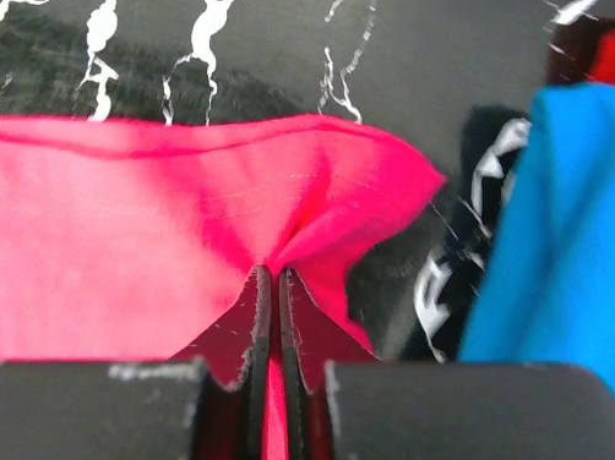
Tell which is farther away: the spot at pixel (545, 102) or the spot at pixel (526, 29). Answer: the spot at pixel (526, 29)
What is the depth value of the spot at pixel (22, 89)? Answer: 148 mm
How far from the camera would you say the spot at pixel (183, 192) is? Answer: 152 mm
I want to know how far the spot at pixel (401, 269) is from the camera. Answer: 165 mm
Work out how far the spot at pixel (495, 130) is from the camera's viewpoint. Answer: 160 mm
